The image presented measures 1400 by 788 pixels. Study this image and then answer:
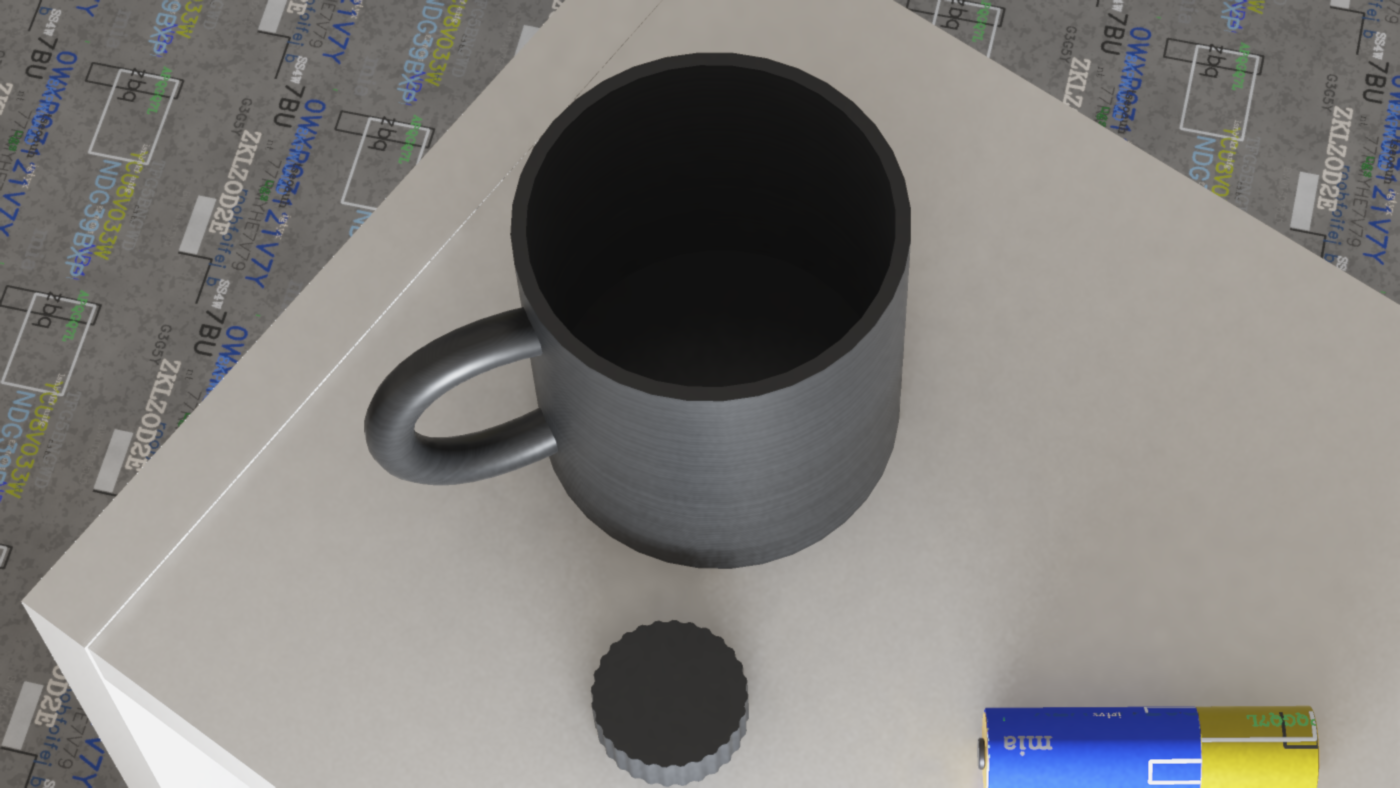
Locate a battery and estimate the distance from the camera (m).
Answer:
(1149,747), 0.612 m

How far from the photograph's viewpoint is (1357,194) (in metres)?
2.296

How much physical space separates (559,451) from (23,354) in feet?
5.549

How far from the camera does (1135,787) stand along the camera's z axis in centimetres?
61.4

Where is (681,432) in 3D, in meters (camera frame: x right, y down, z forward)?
(-0.004, 0.007, 0.593)

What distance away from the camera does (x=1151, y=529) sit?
2.139 feet

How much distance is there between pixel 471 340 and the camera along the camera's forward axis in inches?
23.51

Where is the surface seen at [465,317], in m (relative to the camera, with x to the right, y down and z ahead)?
(-0.051, -0.017, 0.679)

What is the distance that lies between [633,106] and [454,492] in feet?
0.315

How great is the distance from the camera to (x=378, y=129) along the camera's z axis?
7.694 ft

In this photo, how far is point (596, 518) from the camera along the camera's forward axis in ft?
2.140

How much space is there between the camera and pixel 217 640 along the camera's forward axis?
64.7cm

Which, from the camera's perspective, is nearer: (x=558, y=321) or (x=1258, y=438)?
(x=558, y=321)

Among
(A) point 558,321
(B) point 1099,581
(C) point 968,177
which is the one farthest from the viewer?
(C) point 968,177

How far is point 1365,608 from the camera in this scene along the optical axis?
643mm

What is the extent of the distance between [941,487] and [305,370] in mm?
139

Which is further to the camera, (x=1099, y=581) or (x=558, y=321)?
(x=1099, y=581)

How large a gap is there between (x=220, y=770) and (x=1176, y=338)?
0.830ft
